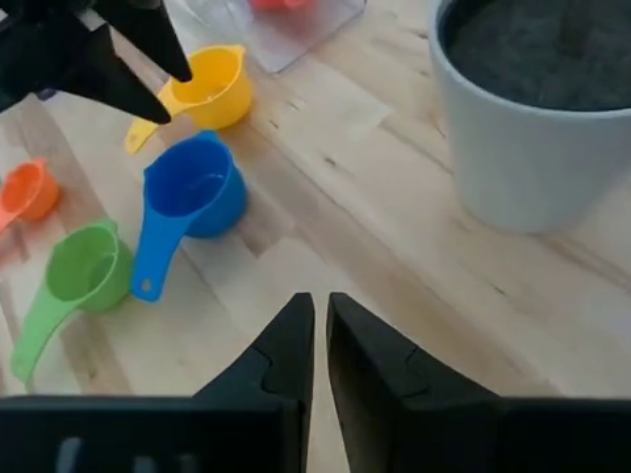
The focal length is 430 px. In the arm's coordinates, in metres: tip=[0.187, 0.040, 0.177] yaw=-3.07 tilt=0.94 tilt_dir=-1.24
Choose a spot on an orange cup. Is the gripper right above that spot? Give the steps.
Orange cup: at (29, 195)
Where the gripper would land: (402, 415)
Error right in the image ≈ -0.338 m
Error up in the image ≈ 0.221 m
Image right, in the arm's axes = (cos(yaw), sin(yaw)) = (cos(-3.07), sin(-3.07)) = (-0.997, -0.072)
Image up, in the arm's axes = (-sin(yaw), cos(yaw)) = (0.072, -0.997)
Move = error right × image right + error up × image up = -0.338 × (-0.997, -0.072) + 0.221 × (0.072, -0.997) = (0.353, -0.196) m
Goal = tip + move = (0.187, 0.040) + (0.353, -0.196) = (0.540, -0.156) m
Length of the move = √(0.353² + (-0.196)²) = 0.404 m
Lined up (within 0.02 m)? 0.404 ≥ 0.02, so no
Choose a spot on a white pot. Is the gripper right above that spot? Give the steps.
White pot: at (543, 158)
Where the gripper would land: (402, 415)
Error right in the image ≈ 0.091 m
Error up in the image ≈ 0.098 m
Image right, in the arm's axes = (cos(yaw), sin(yaw)) = (cos(-3.07), sin(-3.07)) = (-0.997, -0.072)
Image up, in the arm's axes = (-sin(yaw), cos(yaw)) = (0.072, -0.997)
Move = error right × image right + error up × image up = 0.091 × (-0.997, -0.072) + 0.098 × (0.072, -0.997) = (-0.084, -0.104) m
Goal = tip + move = (0.187, 0.040) + (-0.084, -0.104) = (0.103, -0.064) m
Length of the move = √((-0.084)² + (-0.104)²) = 0.134 m
Lined up (within 0.02 m)? 0.134 ≥ 0.02, so no
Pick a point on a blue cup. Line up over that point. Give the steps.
Blue cup: at (195, 191)
Where the gripper would land: (402, 415)
Error right in the image ≈ -0.157 m
Error up in the image ≈ 0.199 m
Image right, in the arm's axes = (cos(yaw), sin(yaw)) = (cos(-3.07), sin(-3.07)) = (-0.997, -0.072)
Image up, in the arm's axes = (-sin(yaw), cos(yaw)) = (0.072, -0.997)
Move = error right × image right + error up × image up = -0.157 × (-0.997, -0.072) + 0.199 × (0.072, -0.997) = (0.171, -0.187) m
Goal = tip + move = (0.187, 0.040) + (0.171, -0.187) = (0.358, -0.147) m
Length of the move = √(0.171² + (-0.187)²) = 0.253 m
Lined up already (within 0.02 m)? 0.253 ≥ 0.02, so no
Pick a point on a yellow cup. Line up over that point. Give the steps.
Yellow cup: at (228, 96)
Where the gripper would land: (402, 415)
Error right in the image ≈ -0.113 m
Error up in the image ≈ 0.273 m
Image right, in the arm's axes = (cos(yaw), sin(yaw)) = (cos(-3.07), sin(-3.07)) = (-0.997, -0.072)
Image up, in the arm's axes = (-sin(yaw), cos(yaw)) = (0.072, -0.997)
Move = error right × image right + error up × image up = -0.113 × (-0.997, -0.072) + 0.273 × (0.072, -0.997) = (0.132, -0.264) m
Goal = tip + move = (0.187, 0.040) + (0.132, -0.264) = (0.319, -0.224) m
Length of the move = √(0.132² + (-0.264)²) = 0.295 m
Lined up already (within 0.02 m)? 0.295 ≥ 0.02, so no
